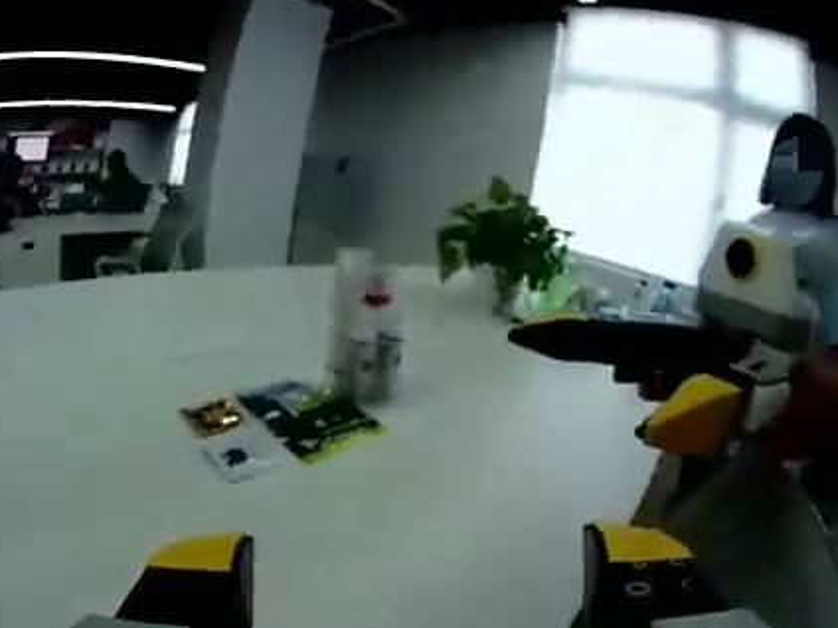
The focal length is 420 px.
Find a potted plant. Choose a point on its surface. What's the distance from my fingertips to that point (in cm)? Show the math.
Where the fingertips would meet: at (412, 502), depth: about 12.4 cm
Potted plant: at (499, 232), depth: about 113.0 cm
Forward = object depth - fingertip depth = 113.0 - 12.4 = 100.6 cm
Right of the fingertips: about 22.2 cm
Down from the fingertips: about -35.6 cm
Total distance = sqrt(forward^2 + right^2 + down^2) = sqrt(100.6^2 + 22.2^2 + (-35.6)^2) = 109.0 cm
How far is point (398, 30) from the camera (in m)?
2.888
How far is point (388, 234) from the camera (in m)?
3.212
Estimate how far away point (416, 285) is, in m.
1.347
